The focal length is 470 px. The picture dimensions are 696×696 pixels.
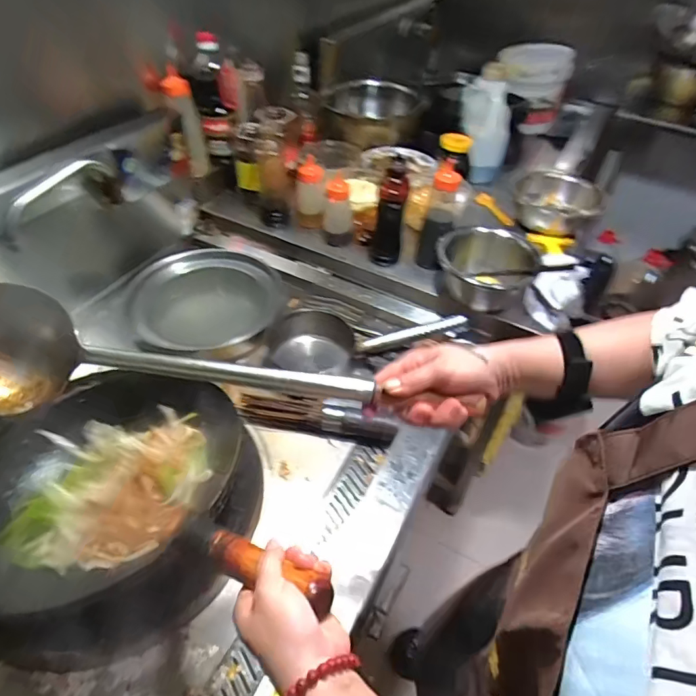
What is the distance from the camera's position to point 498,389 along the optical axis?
0.469m

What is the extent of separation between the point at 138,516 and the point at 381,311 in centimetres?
58.6

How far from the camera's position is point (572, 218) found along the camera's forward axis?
1.032 meters

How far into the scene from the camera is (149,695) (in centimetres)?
54.6

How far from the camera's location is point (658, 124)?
4.520ft

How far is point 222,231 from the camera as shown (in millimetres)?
1090

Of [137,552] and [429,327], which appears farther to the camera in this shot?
[429,327]

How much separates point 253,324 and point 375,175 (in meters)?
0.435

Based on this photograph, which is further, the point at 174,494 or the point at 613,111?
the point at 613,111

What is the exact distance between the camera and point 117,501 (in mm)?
615

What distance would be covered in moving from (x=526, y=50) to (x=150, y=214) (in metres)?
1.219

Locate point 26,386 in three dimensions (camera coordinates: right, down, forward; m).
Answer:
(-0.324, 0.039, 0.477)

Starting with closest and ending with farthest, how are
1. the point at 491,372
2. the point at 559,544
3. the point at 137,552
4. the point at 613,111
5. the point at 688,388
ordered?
the point at 688,388 → the point at 559,544 → the point at 491,372 → the point at 137,552 → the point at 613,111

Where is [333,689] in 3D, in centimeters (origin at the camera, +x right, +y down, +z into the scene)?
(-0.9, 22.6, 31.3)

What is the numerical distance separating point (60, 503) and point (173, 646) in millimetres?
226

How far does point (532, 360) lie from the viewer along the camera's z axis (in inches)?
18.53

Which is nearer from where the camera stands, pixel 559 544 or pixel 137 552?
pixel 559 544

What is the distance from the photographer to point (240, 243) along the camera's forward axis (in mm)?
1084

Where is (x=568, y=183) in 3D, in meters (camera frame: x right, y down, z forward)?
(0.514, -0.384, 1.104)

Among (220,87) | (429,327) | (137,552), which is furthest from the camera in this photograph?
(220,87)

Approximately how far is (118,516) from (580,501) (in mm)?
557

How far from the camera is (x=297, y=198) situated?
100.8 cm

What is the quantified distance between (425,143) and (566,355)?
95.3 centimetres
